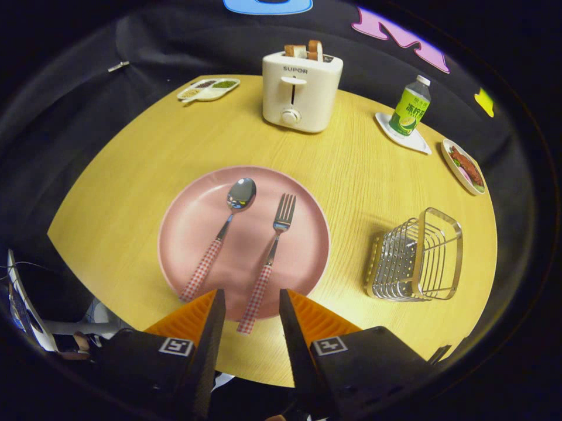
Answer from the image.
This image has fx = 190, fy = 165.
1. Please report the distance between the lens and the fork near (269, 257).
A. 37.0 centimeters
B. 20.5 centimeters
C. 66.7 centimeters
B
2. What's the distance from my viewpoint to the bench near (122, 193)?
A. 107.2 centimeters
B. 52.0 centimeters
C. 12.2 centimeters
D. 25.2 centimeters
D
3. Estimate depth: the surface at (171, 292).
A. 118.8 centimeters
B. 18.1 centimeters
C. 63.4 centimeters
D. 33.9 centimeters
B
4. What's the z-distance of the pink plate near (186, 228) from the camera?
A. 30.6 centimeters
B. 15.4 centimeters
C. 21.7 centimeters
C
